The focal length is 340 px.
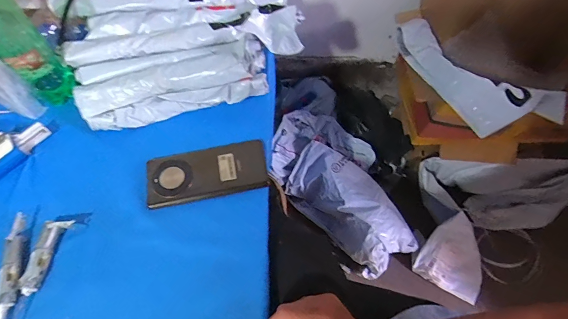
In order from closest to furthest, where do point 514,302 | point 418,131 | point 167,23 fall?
point 167,23
point 418,131
point 514,302

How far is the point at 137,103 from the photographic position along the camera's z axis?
0.493 meters

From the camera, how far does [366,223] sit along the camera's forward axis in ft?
2.914

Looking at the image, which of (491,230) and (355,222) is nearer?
(355,222)

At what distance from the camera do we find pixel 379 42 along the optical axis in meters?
1.294

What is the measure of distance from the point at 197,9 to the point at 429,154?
806 mm

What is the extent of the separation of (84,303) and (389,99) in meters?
1.068

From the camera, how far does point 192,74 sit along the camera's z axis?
0.492m

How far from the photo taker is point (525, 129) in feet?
2.647

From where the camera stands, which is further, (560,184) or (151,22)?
(560,184)

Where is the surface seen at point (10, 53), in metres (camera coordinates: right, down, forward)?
(-0.357, -0.139, 0.441)

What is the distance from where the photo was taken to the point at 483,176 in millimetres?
1012

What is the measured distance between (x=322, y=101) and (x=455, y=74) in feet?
1.529

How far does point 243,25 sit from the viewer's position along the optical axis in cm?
50.2

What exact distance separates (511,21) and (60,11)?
1.025 meters

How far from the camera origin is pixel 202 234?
0.442 metres

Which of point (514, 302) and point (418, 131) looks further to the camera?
point (514, 302)

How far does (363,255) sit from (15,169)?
0.766m

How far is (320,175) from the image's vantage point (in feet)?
3.130

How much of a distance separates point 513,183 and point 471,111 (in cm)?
51.1

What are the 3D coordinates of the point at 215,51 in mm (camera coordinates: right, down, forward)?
(-103, -162, 506)

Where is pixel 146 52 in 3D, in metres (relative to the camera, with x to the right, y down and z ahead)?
(-0.206, -0.160, 0.507)

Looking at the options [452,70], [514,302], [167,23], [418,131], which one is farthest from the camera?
[514,302]
